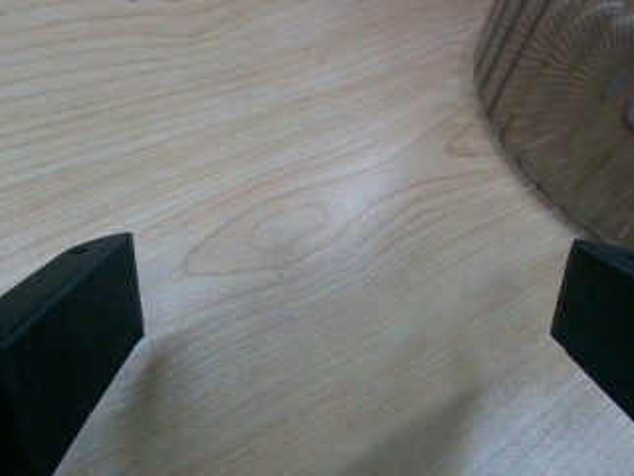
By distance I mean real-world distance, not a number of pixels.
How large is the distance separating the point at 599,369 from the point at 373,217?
69 millimetres

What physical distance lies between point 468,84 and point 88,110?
141mm

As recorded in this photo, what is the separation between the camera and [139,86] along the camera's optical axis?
0.147m

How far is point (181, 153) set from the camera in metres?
0.134

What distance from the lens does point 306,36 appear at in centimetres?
17.5

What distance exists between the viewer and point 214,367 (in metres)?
0.102

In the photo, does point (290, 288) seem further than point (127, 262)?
Yes

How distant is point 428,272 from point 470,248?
17mm

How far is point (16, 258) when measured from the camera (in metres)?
0.109

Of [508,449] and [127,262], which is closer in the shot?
[127,262]

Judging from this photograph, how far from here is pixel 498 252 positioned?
0.131m

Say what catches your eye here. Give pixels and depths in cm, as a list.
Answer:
- bin (601, 98): 12.1 cm

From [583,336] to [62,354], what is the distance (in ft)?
0.303

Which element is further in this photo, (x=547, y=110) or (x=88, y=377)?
(x=547, y=110)

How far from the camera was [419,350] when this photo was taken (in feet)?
0.364

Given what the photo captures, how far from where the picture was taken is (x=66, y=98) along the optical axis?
140mm

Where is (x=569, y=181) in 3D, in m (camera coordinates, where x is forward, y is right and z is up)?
(0.138, 0.080, 0.018)

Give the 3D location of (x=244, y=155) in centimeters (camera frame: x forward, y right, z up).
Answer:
(13.7, -2.3, 2.6)
